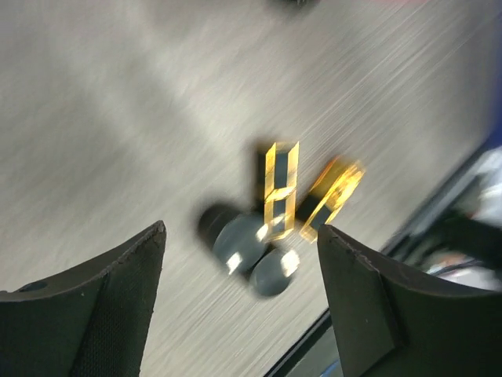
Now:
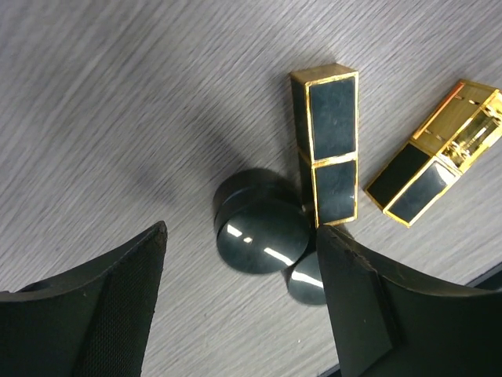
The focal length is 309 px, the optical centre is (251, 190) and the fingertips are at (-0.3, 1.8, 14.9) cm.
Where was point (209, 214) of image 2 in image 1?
[195, 230]
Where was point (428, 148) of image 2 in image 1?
[320, 194]
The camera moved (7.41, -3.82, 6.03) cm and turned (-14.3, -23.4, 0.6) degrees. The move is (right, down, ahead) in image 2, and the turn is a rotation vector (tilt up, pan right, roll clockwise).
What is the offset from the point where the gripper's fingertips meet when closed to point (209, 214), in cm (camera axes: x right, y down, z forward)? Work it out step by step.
In image 1: (195, 230)
Lens distortion: small
Without the rotation = (195, 230) rotated by (14.3, 23.4, -0.6) degrees = (324, 151)
Shift in x = 324 - 209 = 115 px
Pixels from centre = 324 - 251 = 73 px
Depth = (focal length * move right - pixels from centre * move ahead) / shift = (309 * 7.41 - 73 * 6.03) / 115 = (2289.69 - 440.19) / 115 = 1849.5 / 115 = 16.1 cm
Right of the camera = (x - centre x) * depth / focal length = (209 - 251) * 16.1 / 309 = -2.2 cm
Down from the camera = (y - centre y) * depth / focal length = (214 - 190) * 16.1 / 309 = 1.3 cm
From the fingertips = (right, down, depth) - fingertips = (-2.2, 1.3, 16.1) - (-0.3, 1.8, 14.9) = (-1.9, -0.5, 1.2) cm
Between the fingers? maybe
